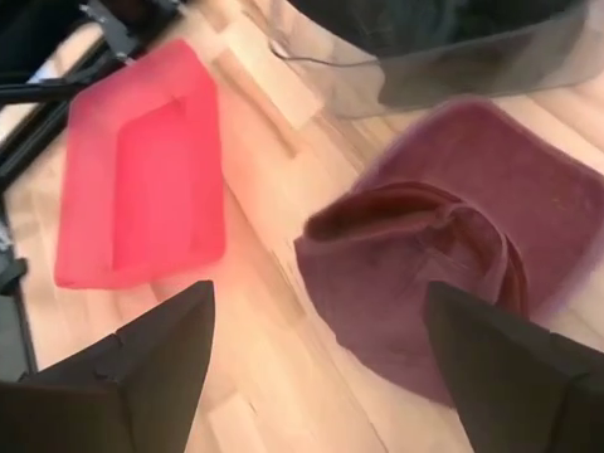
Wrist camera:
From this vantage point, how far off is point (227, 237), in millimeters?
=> 425
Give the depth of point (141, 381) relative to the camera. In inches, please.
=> 2.4
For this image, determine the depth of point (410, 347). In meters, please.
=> 0.301
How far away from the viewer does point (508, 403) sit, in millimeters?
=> 75
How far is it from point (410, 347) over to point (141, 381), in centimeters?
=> 26.9
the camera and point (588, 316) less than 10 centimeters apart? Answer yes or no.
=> No
